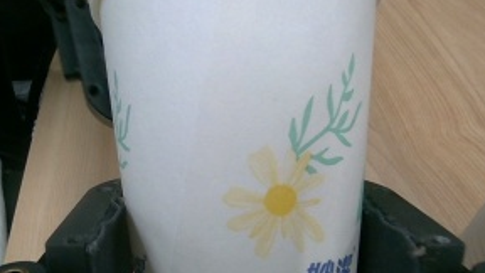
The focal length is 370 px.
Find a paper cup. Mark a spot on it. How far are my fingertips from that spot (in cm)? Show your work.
Where the fingertips would meet: at (235, 206), depth ≈ 11.2 cm
Paper cup: at (238, 59), depth ≈ 6.2 cm
Ahead = object depth - fingertip depth = 6.2 - 11.2 = -5.0 cm
Right of the fingertips ≈ -0.3 cm
Down from the fingertips ≈ -2.8 cm
Straight-line distance = sqrt(ahead^2 + right^2 + down^2) = sqrt((-5.0)^2 + (-0.3)^2 + (-2.8)^2) = 5.7 cm
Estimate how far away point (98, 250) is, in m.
0.068
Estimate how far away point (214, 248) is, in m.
0.072
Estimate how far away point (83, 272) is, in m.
0.066
